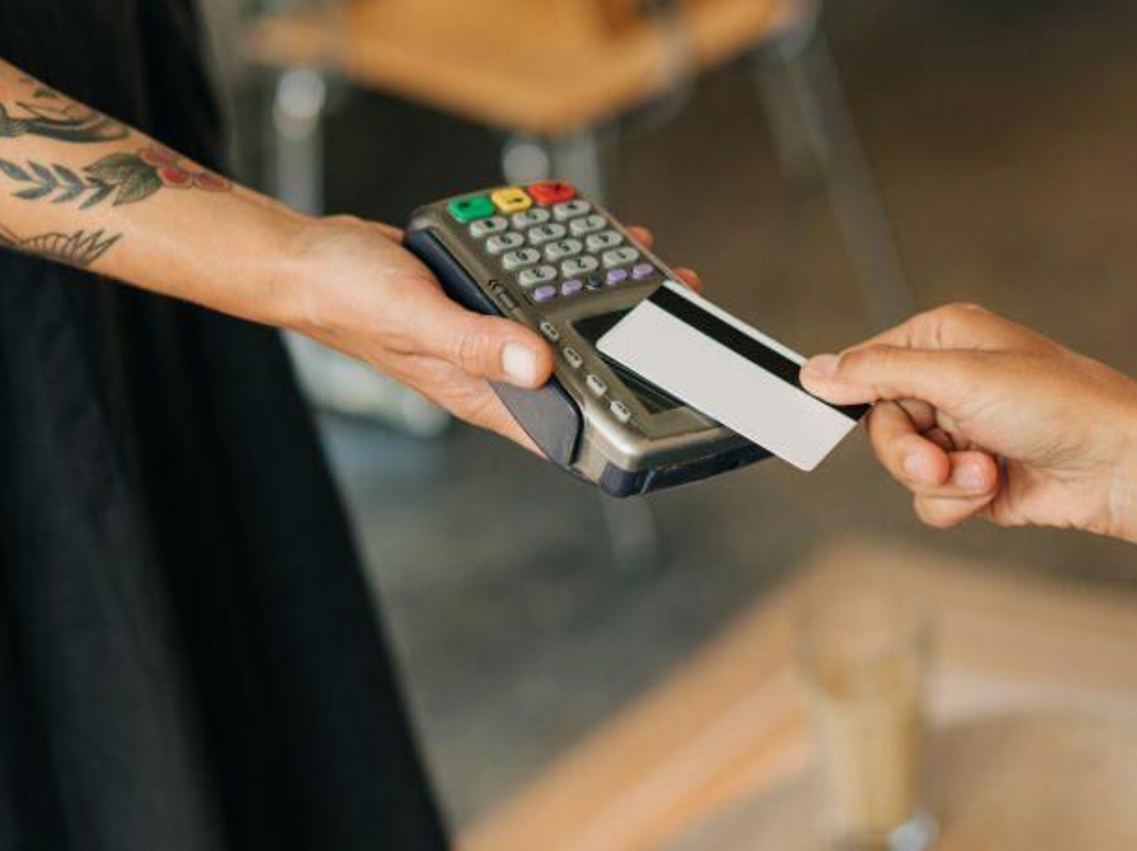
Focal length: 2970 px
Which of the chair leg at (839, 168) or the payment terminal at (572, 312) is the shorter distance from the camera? the payment terminal
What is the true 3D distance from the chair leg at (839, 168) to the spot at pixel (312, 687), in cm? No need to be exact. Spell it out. one hundred fifty-eight centimetres
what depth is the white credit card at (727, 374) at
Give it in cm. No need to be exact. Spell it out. one hundred five centimetres
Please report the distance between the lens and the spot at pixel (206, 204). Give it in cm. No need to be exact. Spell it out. one hundred five centimetres
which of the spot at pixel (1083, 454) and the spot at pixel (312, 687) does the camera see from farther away the spot at pixel (312, 687)
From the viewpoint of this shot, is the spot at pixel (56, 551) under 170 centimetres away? yes
